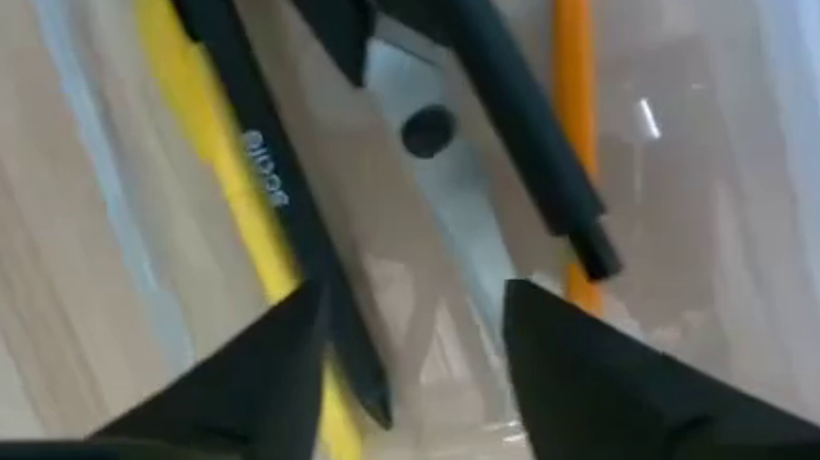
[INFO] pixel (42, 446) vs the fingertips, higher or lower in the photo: lower
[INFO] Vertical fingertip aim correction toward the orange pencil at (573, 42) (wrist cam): up
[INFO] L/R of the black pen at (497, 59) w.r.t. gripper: right
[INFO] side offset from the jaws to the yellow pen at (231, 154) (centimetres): left 4.3
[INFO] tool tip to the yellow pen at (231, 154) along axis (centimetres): 4.3
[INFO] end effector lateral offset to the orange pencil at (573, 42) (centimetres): right 3.1
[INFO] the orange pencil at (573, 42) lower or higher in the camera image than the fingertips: higher
